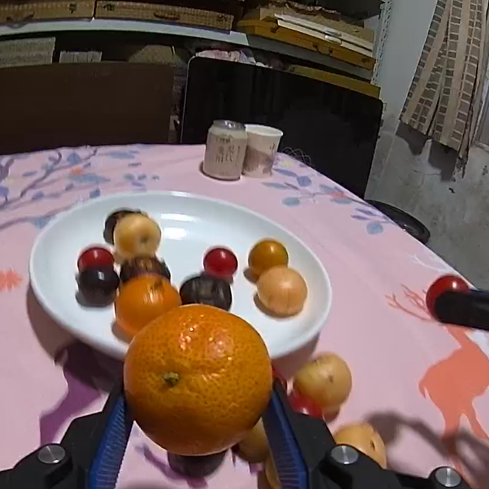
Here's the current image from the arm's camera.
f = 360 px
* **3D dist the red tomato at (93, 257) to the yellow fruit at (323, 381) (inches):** 8
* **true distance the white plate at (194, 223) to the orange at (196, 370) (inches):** 12
